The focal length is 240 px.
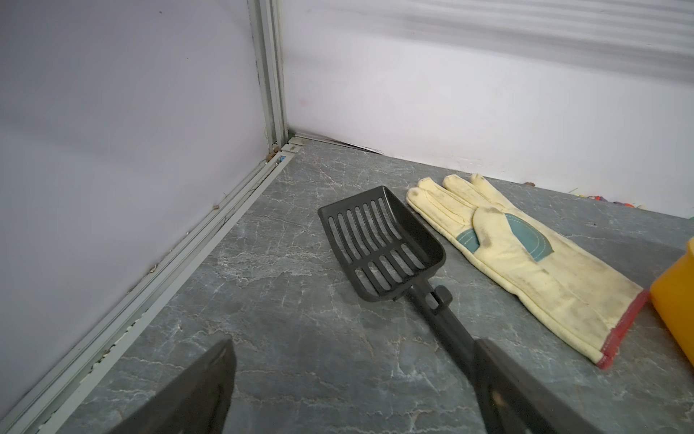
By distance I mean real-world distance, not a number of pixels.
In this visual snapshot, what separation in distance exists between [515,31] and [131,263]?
0.55 metres

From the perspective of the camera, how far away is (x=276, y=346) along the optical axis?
19.8 cm

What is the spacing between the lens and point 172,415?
65 millimetres

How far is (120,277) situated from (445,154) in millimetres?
483

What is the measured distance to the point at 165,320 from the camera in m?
0.20

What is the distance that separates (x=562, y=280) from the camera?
25.3 centimetres

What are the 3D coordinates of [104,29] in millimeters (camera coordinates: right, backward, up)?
(-206, -203, 144)

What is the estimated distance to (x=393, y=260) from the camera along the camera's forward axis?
26.3 cm

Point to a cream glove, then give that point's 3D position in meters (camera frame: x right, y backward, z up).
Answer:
(525, 263), at (0.184, -0.255, -0.048)

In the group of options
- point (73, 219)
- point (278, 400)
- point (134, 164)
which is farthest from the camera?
point (134, 164)

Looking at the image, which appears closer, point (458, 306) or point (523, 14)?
point (458, 306)

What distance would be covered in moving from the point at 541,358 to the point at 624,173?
1.246ft

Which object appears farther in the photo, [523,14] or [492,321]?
[523,14]

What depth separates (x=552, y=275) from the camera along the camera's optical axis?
25.6cm

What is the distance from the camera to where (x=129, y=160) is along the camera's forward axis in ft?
0.80

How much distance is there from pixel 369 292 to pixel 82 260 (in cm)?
26.3

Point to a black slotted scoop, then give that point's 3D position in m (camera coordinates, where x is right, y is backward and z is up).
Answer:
(379, 244), at (0.034, -0.276, -0.032)

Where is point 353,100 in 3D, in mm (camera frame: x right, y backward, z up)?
(6, -430, 187)

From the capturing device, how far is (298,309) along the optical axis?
22.1 cm
